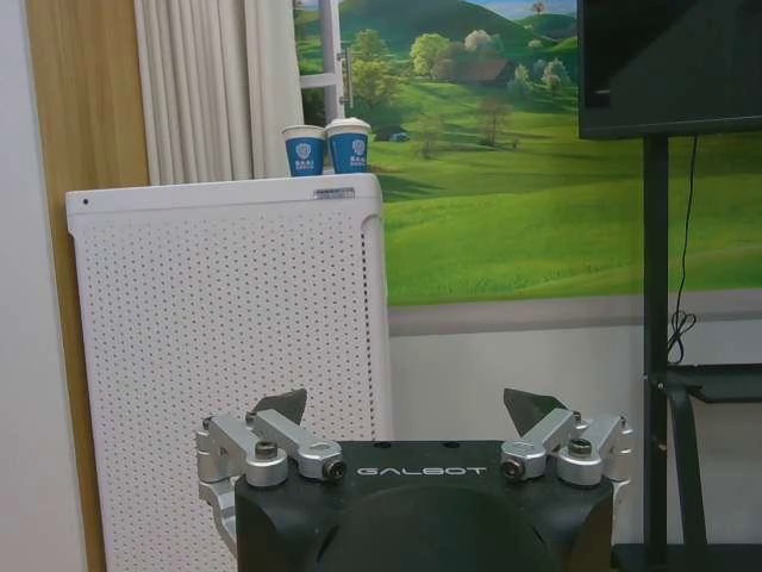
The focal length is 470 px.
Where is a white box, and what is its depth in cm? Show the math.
Position in the image: (226, 358)
Opposite edges: (90, 385), (388, 366)
Apparent span = √((388 − 90)² + (385 − 366)²) = 299 px
Real span ≈ 54.8 cm
Depth = focal length × real span ÷ apparent span = 470 × 54.8 ÷ 299 = 86.1 cm
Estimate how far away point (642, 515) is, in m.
1.309
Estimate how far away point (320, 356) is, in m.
0.827
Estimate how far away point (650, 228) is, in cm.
112.7
